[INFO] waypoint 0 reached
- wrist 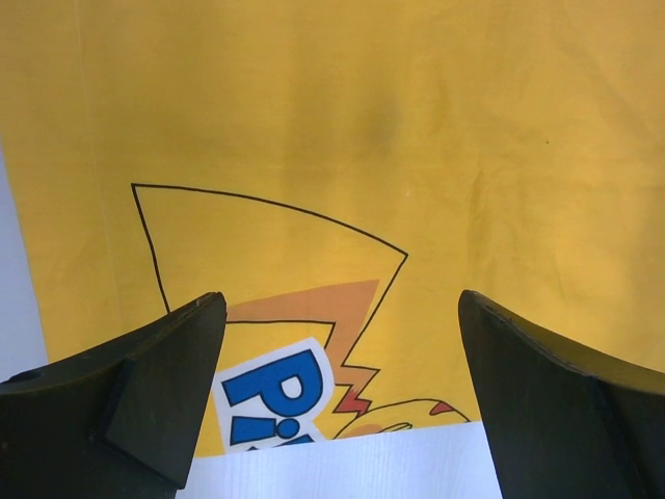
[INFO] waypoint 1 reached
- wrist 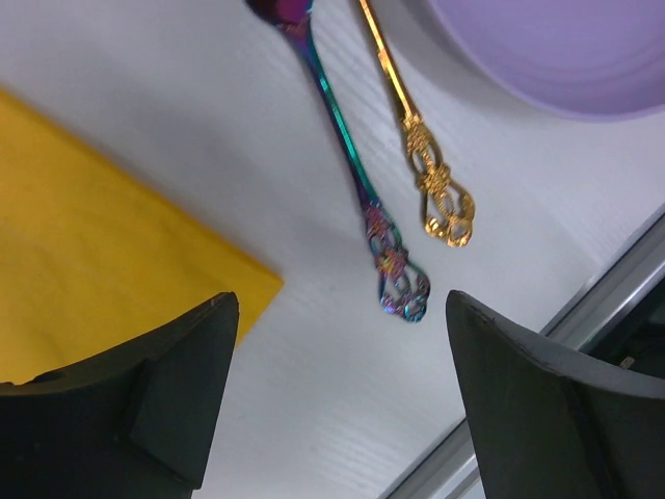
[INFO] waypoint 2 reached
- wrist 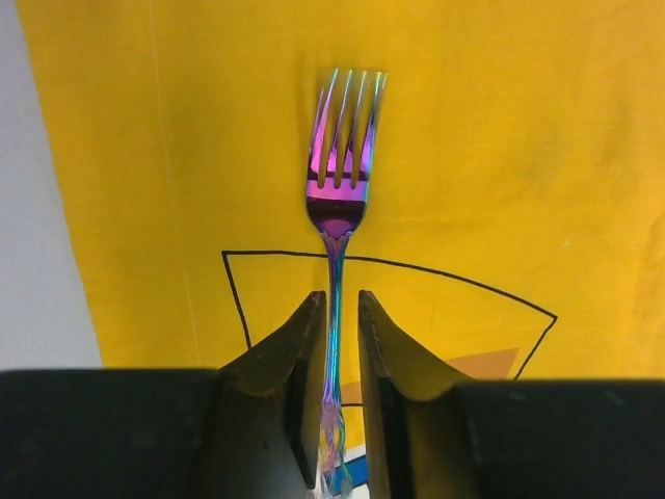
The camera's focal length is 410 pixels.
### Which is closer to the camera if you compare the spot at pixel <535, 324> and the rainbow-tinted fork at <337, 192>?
the rainbow-tinted fork at <337, 192>

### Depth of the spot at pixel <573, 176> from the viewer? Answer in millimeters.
186 mm

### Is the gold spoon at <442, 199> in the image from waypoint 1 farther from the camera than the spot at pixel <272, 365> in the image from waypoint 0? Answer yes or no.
no

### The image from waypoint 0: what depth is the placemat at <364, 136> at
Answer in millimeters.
241 mm

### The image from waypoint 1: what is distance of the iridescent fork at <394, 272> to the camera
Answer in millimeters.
188 mm

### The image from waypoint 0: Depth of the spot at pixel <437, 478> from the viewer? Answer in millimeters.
349 mm

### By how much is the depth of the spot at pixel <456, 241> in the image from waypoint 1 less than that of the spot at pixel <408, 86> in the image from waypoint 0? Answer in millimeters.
49 mm

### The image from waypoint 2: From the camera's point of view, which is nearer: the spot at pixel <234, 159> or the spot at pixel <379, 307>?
the spot at pixel <379, 307>

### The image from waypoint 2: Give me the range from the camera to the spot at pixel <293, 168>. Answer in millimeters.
168 mm

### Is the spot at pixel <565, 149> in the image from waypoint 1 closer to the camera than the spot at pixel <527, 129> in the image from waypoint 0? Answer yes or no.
yes

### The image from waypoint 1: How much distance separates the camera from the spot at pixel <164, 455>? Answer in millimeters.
89 mm

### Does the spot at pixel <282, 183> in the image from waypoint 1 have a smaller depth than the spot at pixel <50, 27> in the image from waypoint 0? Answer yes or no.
yes

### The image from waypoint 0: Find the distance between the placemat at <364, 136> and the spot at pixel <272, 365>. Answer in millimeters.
162 mm

